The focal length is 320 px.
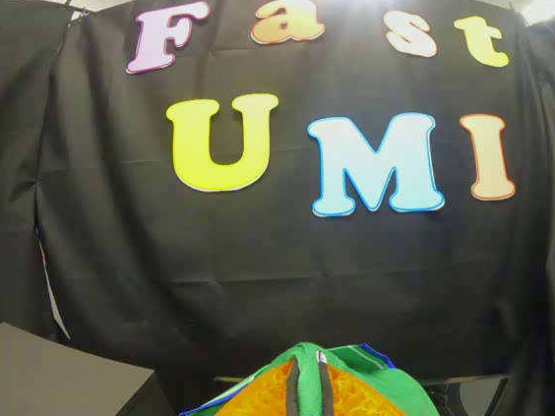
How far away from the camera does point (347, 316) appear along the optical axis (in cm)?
83.0

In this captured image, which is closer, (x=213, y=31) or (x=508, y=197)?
(x=508, y=197)

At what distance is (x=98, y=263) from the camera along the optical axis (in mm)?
894

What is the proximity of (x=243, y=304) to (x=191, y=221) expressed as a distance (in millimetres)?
306

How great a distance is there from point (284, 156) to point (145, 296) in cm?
63.6

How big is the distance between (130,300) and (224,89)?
790mm

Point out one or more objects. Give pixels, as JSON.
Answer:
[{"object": "green garment", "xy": [406, 383]}]

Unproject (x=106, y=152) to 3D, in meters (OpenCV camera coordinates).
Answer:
(-0.532, -0.205, 0.889)

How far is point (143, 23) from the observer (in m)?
0.895

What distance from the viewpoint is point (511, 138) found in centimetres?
79.2

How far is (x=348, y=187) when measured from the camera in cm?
84.2

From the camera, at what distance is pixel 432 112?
0.819 meters

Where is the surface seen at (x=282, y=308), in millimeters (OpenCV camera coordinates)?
(11, 319, 857)

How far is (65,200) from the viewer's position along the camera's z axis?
0.868m

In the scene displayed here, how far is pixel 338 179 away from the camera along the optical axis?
84.6cm

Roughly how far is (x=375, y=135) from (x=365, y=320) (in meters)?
0.592
